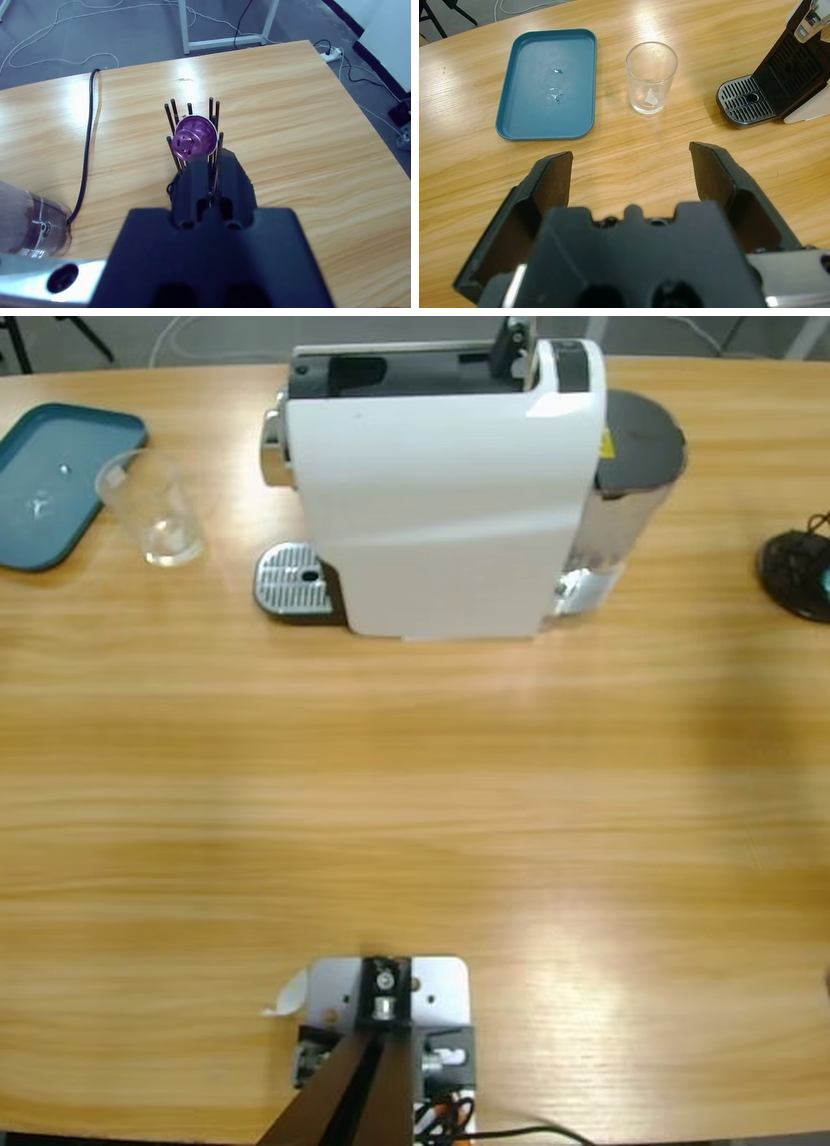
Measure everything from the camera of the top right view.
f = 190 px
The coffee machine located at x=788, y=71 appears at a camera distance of 25.5 cm.
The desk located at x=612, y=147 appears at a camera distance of 31.9 cm.
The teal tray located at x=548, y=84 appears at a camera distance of 35.7 cm.
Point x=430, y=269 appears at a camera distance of 27.4 cm.
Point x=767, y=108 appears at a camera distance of 30.2 cm.
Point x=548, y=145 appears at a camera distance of 32.4 cm.
